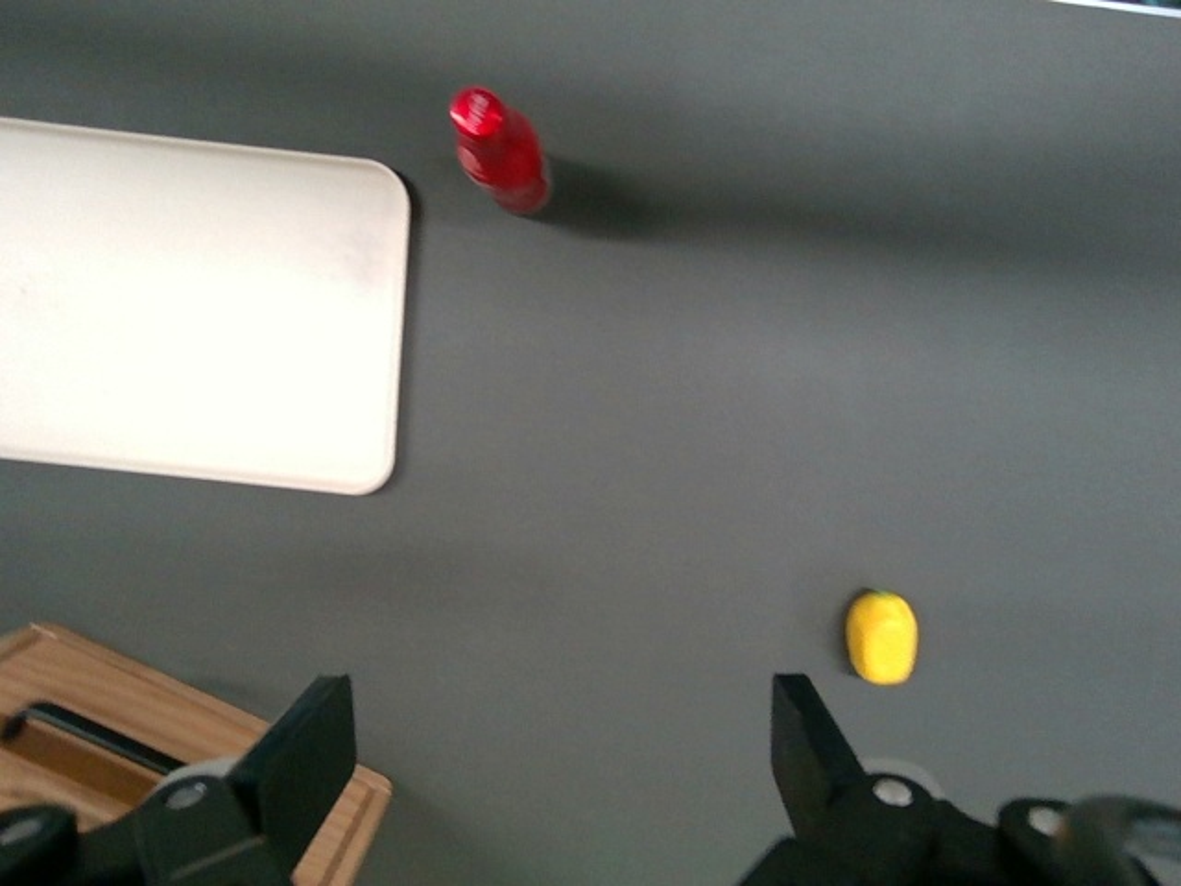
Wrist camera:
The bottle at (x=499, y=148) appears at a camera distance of 410 mm.
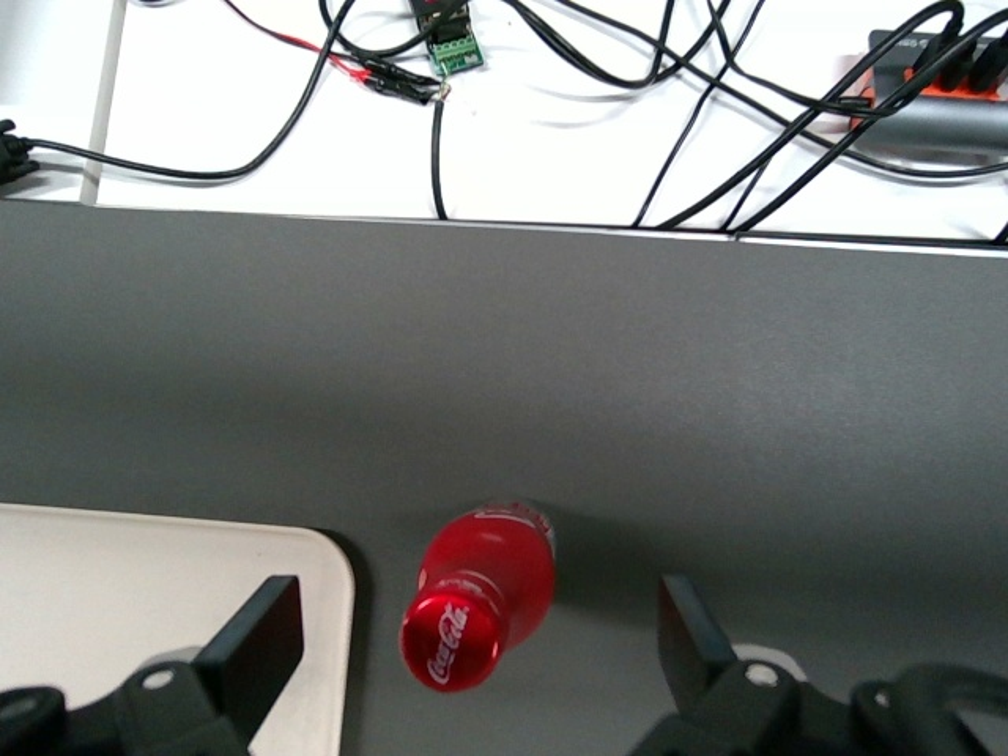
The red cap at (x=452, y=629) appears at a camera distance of 157 mm.
